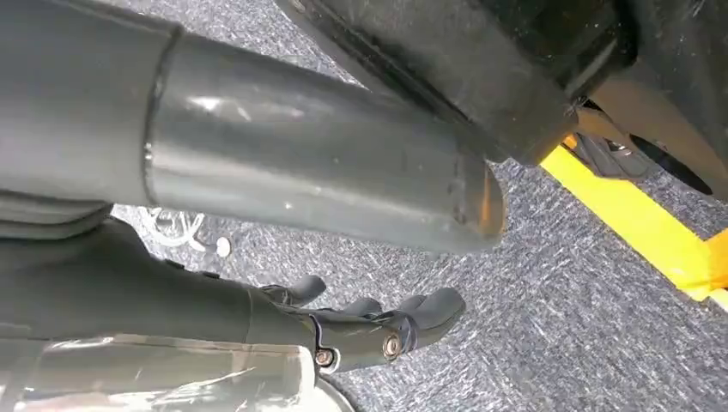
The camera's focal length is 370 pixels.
Q: The spot at column 612, row 300 and the spot at column 464, row 99: which of them is farther from the lens?
A: the spot at column 612, row 300
Q: The spot at column 476, row 324 to the spot at column 612, row 300, how far?
A: 8.0 inches
Q: Depth reading at the spot at column 691, row 51?
A: 3.3 inches
Q: From the camera, how far is the spot at column 676, row 193?
A: 18.5 inches
